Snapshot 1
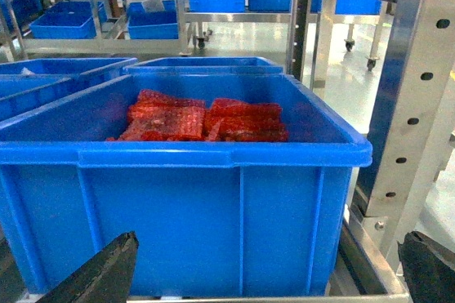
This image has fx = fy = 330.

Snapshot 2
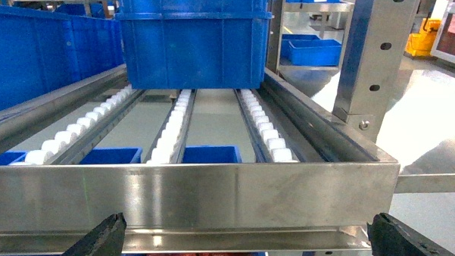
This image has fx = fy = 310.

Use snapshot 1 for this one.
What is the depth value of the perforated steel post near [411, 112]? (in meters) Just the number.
0.342
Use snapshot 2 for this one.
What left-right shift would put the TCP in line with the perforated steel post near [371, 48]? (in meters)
0.158 to the right
